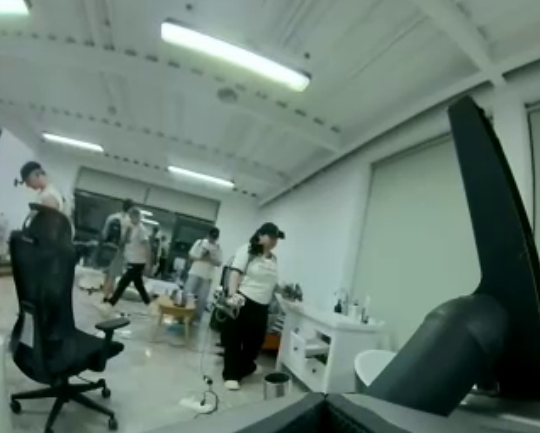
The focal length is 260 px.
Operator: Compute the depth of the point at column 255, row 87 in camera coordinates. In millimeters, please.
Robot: Around 2791 mm.
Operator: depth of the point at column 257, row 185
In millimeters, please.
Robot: Roughly 5386 mm from the viewpoint.
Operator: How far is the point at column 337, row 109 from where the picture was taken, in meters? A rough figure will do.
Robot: It's 2.79 m away.
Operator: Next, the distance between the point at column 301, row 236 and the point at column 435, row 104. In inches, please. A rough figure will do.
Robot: They're about 99 in apart.
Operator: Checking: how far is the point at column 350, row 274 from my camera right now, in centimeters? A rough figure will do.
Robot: 269 cm, roughly.
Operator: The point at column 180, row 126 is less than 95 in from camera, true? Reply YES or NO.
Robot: NO.
